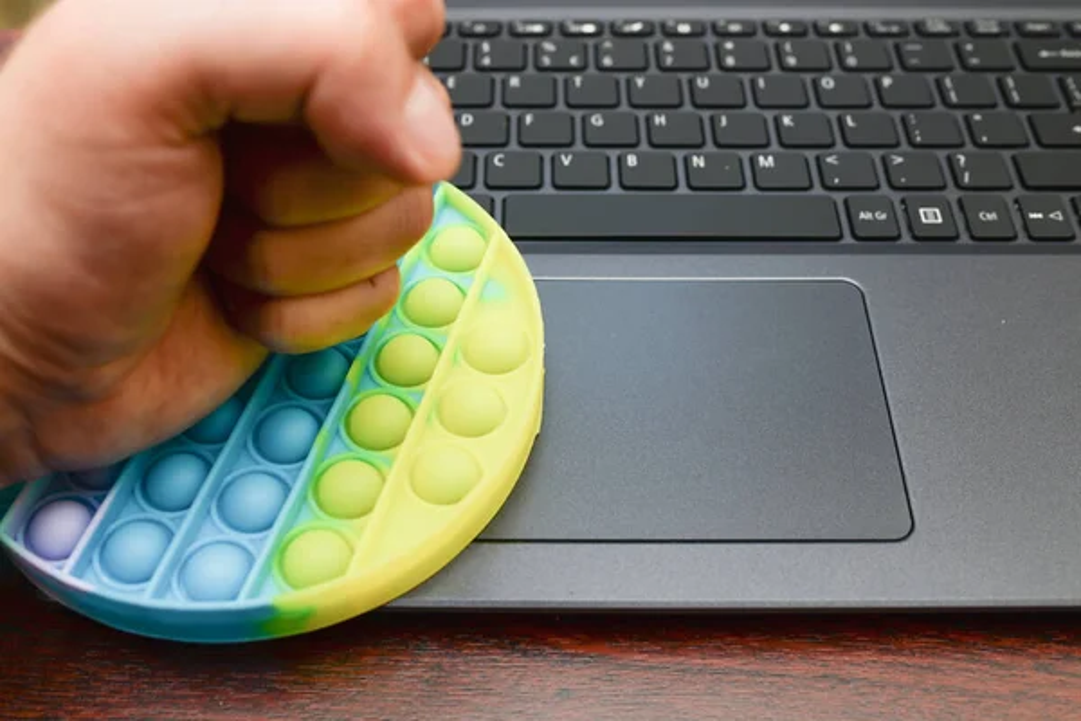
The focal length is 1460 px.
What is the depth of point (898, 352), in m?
0.382
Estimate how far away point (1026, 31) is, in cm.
46.3
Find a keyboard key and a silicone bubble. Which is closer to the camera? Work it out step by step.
Keyboard key: pixel (672, 215), depth ~ 41.1 cm
Silicone bubble: pixel (58, 529), depth ~ 33.1 cm
Compare the depths: 33.1 < 41.1
Closer: silicone bubble
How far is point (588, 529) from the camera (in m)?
0.347
